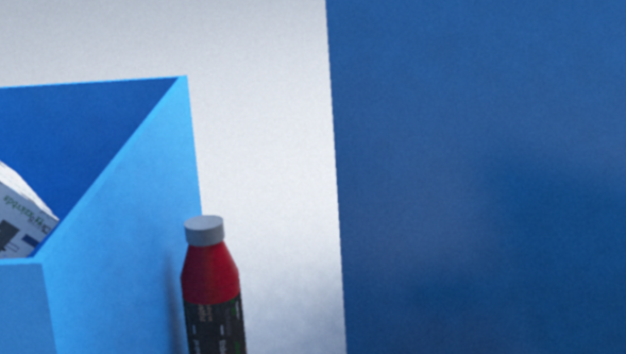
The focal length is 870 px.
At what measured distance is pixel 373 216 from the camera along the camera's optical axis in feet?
1.520

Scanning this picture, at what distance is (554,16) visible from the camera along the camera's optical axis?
38.9 cm

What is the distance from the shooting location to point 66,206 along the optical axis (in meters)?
0.807

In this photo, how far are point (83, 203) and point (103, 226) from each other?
0.031m

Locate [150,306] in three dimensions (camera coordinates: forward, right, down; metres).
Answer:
(0.592, -0.111, 0.089)

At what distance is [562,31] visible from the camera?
38.9cm

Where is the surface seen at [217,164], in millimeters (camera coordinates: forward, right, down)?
(1243, -137, -18)

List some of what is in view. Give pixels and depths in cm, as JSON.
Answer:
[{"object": "bottle", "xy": [213, 312], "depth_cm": 64.5}]

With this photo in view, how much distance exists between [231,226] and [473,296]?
586mm

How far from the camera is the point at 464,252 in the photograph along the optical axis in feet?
1.463

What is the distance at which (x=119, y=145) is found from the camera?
0.786 m

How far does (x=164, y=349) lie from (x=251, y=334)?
15.0cm

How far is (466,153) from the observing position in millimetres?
428

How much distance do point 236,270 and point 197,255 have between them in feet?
0.112

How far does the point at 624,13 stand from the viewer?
37.6 centimetres
